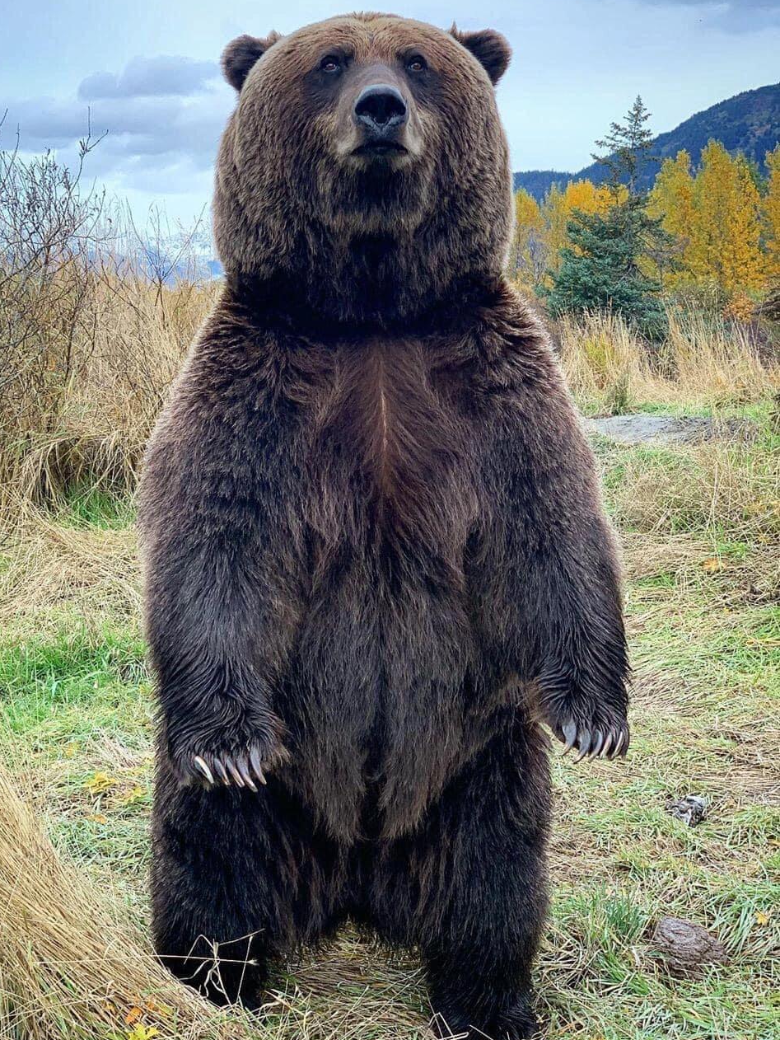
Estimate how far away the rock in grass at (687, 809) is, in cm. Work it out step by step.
Opposite edges: (666, 809), (707, 809)
Actual size: about 14.5 cm
Size in pixels = 707 - 666 = 41 px
Focal length: about 1110 px
Depth = focal length * actual size / size in pixels = 1110 * 14.5 / 41 = 392.6 cm
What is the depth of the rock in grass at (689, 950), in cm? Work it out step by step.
Opposite edges: (654, 947), (724, 947)
Actual size: about 19.0 cm
Size in pixels = 724 - 654 = 70 px
Depth = focal length * actual size / size in pixels = 1110 * 19.0 / 70 = 301.3 cm
